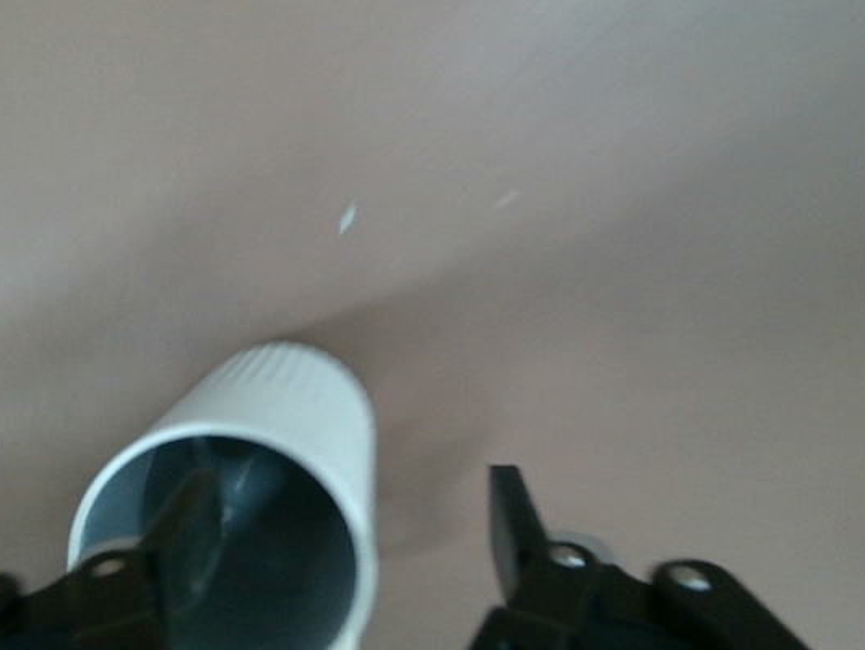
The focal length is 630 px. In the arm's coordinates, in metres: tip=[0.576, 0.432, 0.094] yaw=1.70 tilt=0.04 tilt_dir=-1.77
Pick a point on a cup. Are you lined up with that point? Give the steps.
Cup: pixel (299, 415)
Going straight down, the gripper lands at: (356, 486)
Gap right in the image ≈ -0.020 m
Gap up in the image ≈ 0.011 m
Image right, in the arm's axes = (cos(yaw), sin(yaw)) = (cos(1.70), sin(1.70)) = (-0.129, 0.992)
Image up, in the arm's axes = (-sin(yaw), cos(yaw)) = (-0.992, -0.129)
Move = gap right × image right + gap up × image up = -0.020 × (-0.129, 0.992) + 0.011 × (-0.992, -0.129) = (-0.008, -0.021) m
Goal = tip + move = (0.576, 0.432) + (-0.008, -0.021) = (0.568, 0.411) m
Length of the move = √((-0.008)² + (-0.021)²) = 0.022 m
Lined up (within 0.02 m)? 0.022 ≥ 0.02, so no
